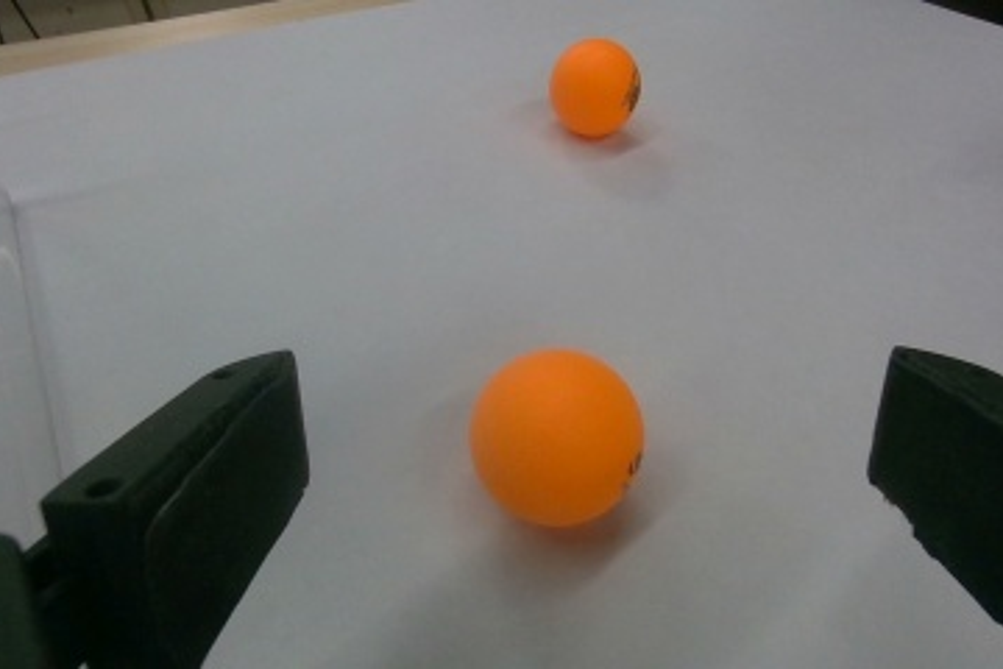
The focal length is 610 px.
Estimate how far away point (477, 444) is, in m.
0.133
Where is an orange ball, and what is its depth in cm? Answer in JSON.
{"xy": [558, 430], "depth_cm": 12.4}
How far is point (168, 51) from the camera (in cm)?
31.1
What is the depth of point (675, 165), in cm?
26.4
